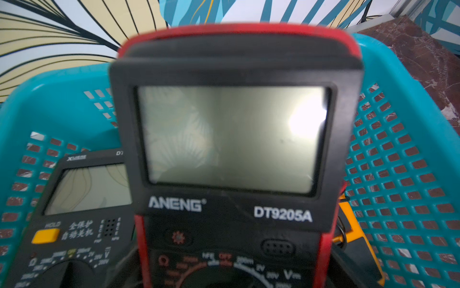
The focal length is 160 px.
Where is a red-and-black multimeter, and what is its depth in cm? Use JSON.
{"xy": [235, 99], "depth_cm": 5.1}
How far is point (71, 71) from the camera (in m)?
0.149
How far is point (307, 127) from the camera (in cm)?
5.1
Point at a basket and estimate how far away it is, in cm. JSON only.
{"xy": [58, 117], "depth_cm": 16.2}
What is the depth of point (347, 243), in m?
0.151
